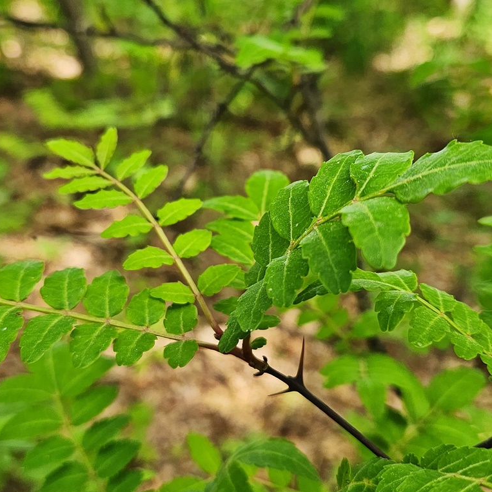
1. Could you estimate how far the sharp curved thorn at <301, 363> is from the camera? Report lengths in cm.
12.3
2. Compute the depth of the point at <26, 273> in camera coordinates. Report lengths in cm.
12.1
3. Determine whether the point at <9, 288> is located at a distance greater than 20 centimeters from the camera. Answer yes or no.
No
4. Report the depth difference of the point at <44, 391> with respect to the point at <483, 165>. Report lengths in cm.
7.8
